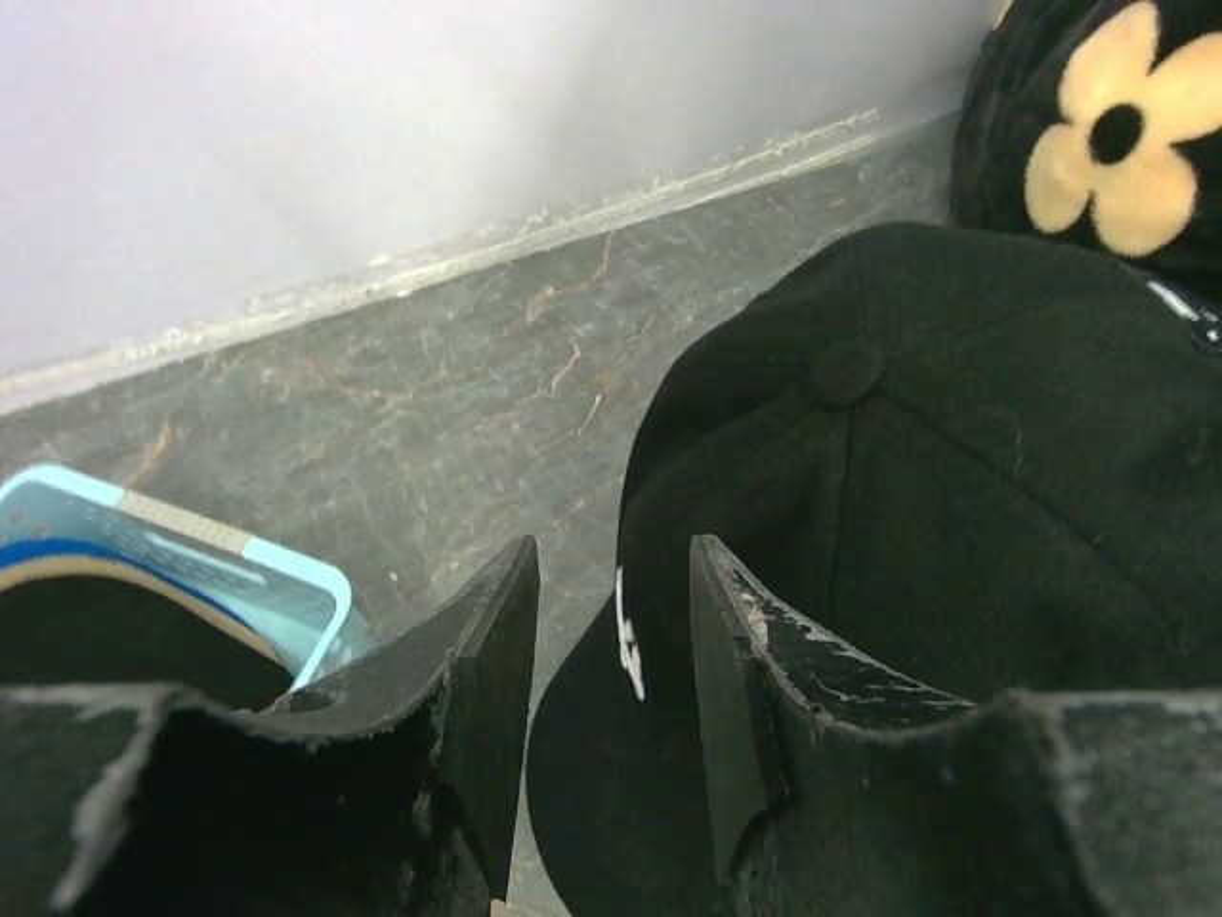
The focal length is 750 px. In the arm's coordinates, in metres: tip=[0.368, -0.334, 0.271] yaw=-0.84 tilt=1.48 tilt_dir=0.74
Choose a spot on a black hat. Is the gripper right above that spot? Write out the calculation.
Black hat: pixel (948, 438)
Going straight down, the gripper lands at: (644, 796)
Gap right in the picture ~ 0.070 m
Gap up in the picture ~ 0.021 m
Picture right, in the arm's axes = (cos(yaw), sin(yaw)) = (cos(-0.84), sin(-0.84)) = (0.667, -0.745)
Picture up, in the arm's axes = (-sin(yaw), cos(yaw)) = (0.745, 0.667)
Move = gap right * picture right + gap up * picture up = 0.070 * (0.667, -0.745) + 0.021 * (0.745, 0.667) = (0.062, -0.038) m
Target = tip + move = (0.368, -0.334) + (0.062, -0.038) = (0.430, -0.372) m
Length of the move = sqrt(0.062**2 + (-0.038)**2) = 0.073 m
Lined up (within 0.02 m)? 0.073 >= 0.02, so no
